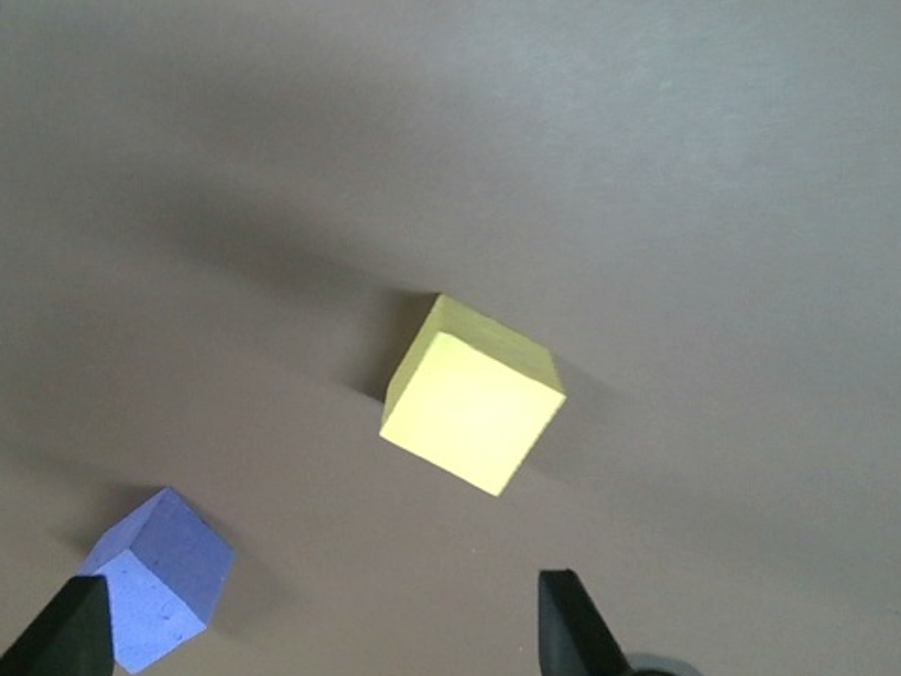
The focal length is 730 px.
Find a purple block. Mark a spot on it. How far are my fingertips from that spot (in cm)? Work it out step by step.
Where the fingertips would meet: at (326, 581), depth ≈ 16.4 cm
Purple block: at (164, 562), depth ≈ 38.2 cm
Ahead = object depth - fingertip depth = 38.2 - 16.4 = 21.8 cm
Right of the fingertips ≈ -10.0 cm
Down from the fingertips ≈ 7.0 cm
Total distance = √(ahead² + right² + down²) = √(21.8² + (-10.0)² + 7.0²) = 25.0 cm
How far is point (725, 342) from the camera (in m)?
0.364
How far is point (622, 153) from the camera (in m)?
0.339
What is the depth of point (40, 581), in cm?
45.4
